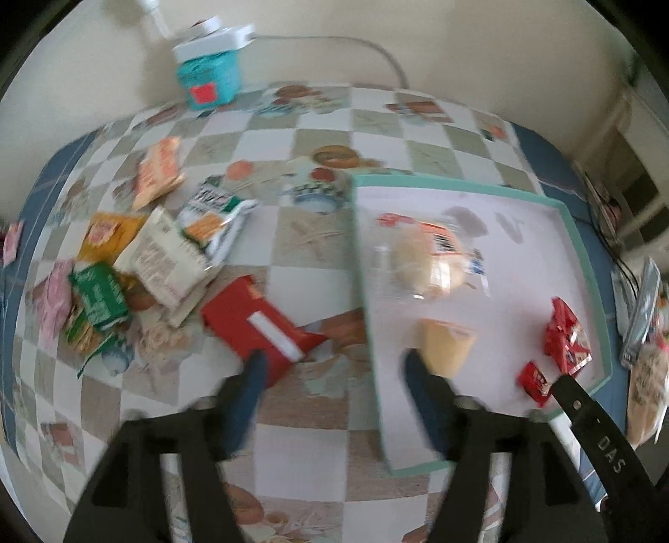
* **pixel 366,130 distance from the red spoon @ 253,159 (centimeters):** no red spoon in this image
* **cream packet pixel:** 167,259
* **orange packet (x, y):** 161,171
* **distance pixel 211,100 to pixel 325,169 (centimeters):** 24
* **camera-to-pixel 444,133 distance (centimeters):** 28
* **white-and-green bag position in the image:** 215,215
